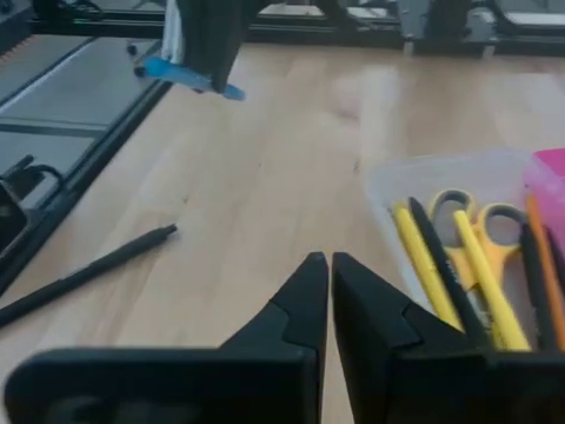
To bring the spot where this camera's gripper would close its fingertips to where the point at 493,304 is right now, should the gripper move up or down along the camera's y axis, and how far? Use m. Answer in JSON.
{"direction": "down", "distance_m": 0.035}

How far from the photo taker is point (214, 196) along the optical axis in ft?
1.066

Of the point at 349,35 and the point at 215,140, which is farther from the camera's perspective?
the point at 349,35

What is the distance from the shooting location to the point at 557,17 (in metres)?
0.589

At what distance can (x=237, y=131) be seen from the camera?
0.398 m

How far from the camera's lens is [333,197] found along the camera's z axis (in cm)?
31.8

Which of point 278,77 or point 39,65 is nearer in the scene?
point 278,77

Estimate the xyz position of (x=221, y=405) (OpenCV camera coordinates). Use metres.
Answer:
(-0.006, 0.018, 0.035)

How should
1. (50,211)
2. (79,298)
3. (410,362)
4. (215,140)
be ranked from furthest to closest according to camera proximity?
(215,140) → (50,211) → (79,298) → (410,362)

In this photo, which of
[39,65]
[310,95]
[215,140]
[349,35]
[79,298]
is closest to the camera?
[79,298]

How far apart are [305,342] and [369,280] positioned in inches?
1.17

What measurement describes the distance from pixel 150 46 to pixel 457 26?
0.443m

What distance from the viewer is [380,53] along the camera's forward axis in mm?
534

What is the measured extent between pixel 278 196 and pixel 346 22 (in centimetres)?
34.6

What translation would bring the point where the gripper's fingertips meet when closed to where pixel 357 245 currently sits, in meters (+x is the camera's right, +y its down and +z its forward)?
(0.040, 0.006, 0.170)

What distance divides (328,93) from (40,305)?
1.163 feet

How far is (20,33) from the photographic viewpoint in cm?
294.9

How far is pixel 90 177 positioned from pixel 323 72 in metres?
0.307

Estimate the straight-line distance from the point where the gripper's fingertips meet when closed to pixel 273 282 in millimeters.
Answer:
153

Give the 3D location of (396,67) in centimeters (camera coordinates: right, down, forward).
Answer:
(15.0, -19.1, 50.1)

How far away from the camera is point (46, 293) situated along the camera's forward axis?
0.251 meters

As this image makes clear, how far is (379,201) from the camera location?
0.942ft

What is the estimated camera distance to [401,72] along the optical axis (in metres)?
0.491

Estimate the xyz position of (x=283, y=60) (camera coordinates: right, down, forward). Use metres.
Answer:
(0.001, -0.208, 0.527)

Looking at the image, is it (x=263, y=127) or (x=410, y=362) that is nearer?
(x=410, y=362)

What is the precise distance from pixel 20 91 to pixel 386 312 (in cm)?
278.3

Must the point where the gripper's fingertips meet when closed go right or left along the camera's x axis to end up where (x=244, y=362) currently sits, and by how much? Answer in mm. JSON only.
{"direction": "left", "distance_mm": 18}
